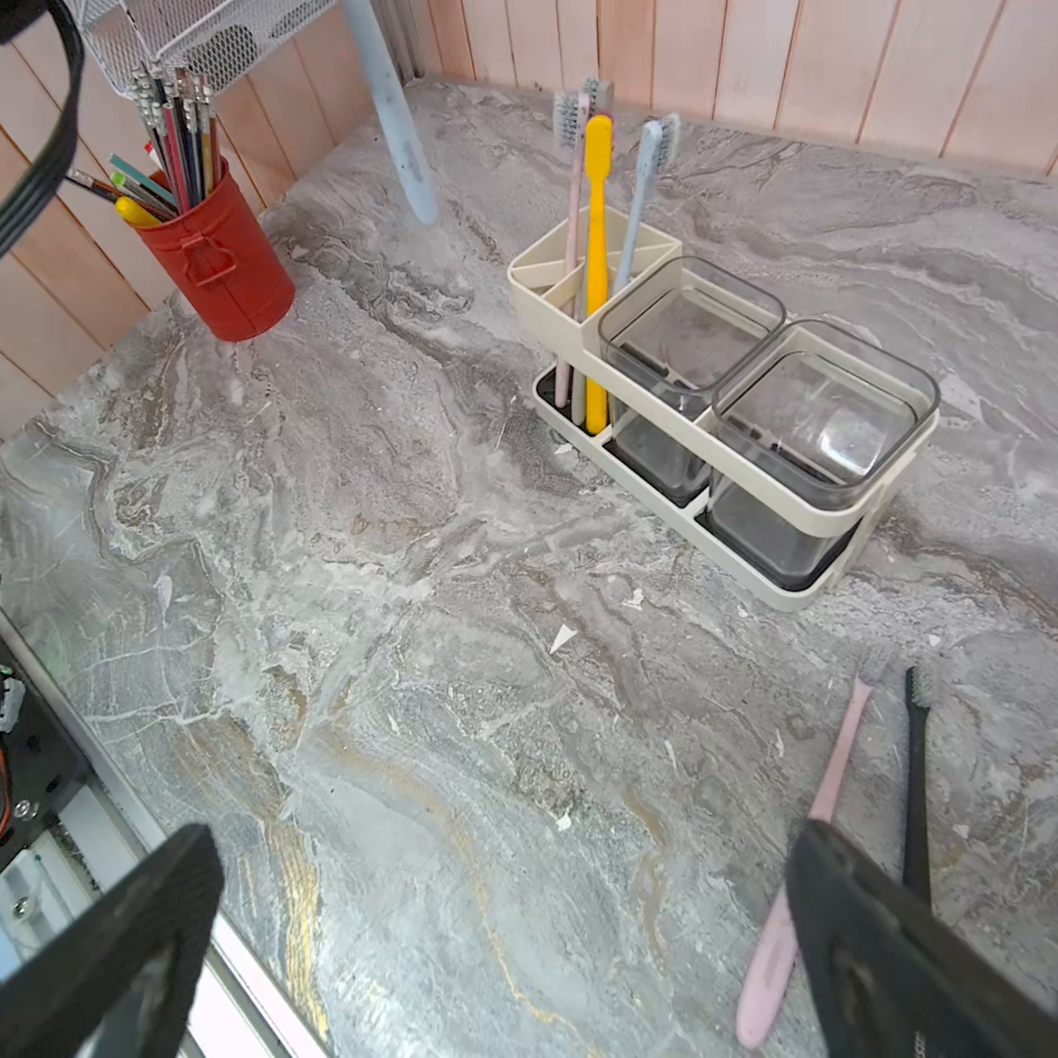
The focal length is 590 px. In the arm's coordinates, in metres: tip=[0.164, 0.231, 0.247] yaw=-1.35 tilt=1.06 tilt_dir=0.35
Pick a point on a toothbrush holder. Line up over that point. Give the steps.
Toothbrush holder: pixel (722, 430)
Where the gripper would land: (619, 913)
Error right in the picture ≈ 0.077 m
Error up in the picture ≈ 0.186 m
Picture right, in the arm's axes = (cos(yaw), sin(yaw)) = (cos(-1.35), sin(-1.35)) = (0.219, -0.976)
Picture up, in the arm's axes = (-sin(yaw), cos(yaw)) = (0.976, 0.219)
Move = error right × picture right + error up × picture up = 0.077 × (0.219, -0.976) + 0.186 × (0.976, 0.219) = (0.198, -0.034) m
Goal = tip + move = (0.164, 0.231) + (0.198, -0.034) = (0.362, 0.197) m
Length of the move = √(0.198² + (-0.034)²) = 0.201 m
Lined up to begin with (within 0.02 m)? 0.201 ≥ 0.02, so no
